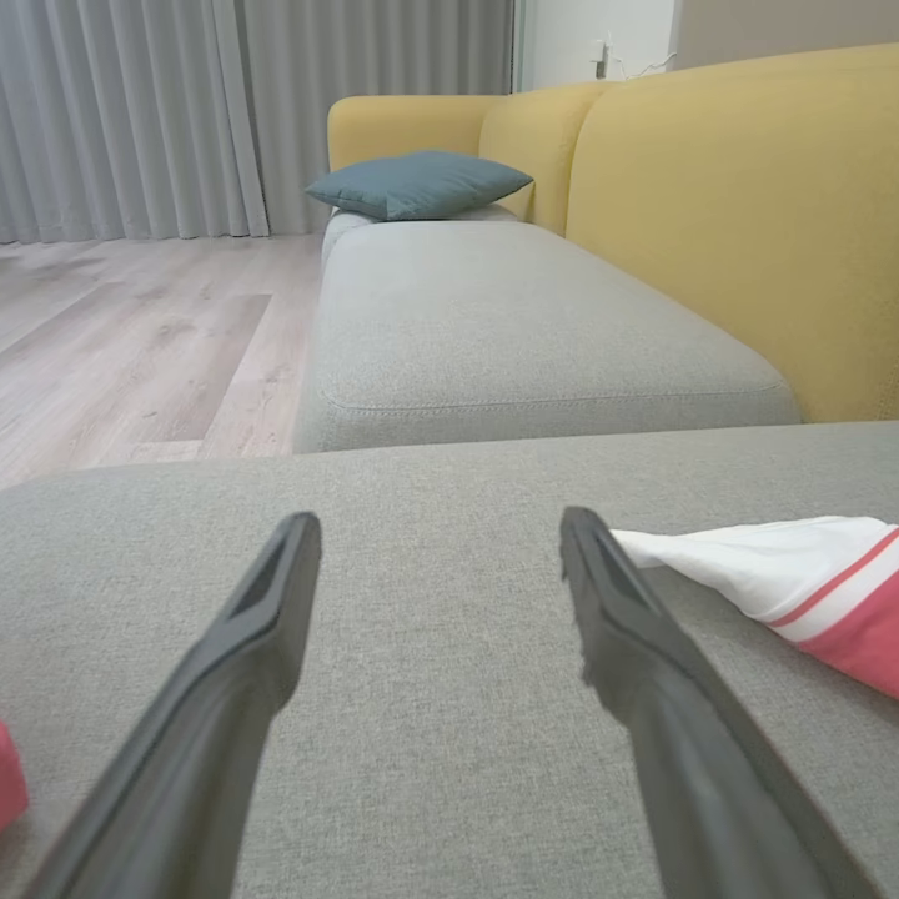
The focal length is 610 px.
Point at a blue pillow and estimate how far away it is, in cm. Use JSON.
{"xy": [422, 185], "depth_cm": 159.0}
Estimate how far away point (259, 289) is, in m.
2.407
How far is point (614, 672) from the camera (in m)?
0.082
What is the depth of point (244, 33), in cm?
305.9
